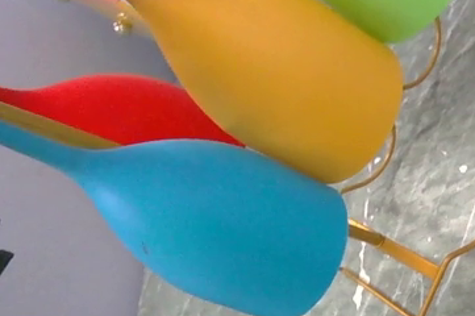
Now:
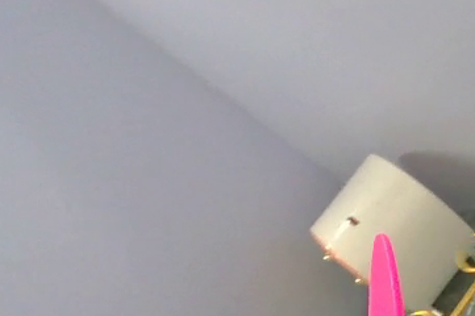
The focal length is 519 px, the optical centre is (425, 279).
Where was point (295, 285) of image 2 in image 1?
[48, 71]
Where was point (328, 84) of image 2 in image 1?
out of view
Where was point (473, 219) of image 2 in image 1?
out of view
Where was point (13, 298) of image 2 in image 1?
out of view
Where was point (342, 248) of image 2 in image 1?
out of view
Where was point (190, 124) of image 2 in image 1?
out of view
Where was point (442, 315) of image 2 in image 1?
hidden
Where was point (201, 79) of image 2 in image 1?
out of view
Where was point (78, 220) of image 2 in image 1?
out of view
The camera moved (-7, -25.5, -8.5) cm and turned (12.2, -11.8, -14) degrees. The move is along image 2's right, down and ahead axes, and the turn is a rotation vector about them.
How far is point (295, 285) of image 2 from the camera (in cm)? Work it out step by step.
In image 1: (48, 71)
Lens distortion: too large to triangulate
Estimated depth ≈ 101.6 cm
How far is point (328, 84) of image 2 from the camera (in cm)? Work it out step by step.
In image 1: out of view, so can't triangulate
Estimated depth ≈ 81.1 cm
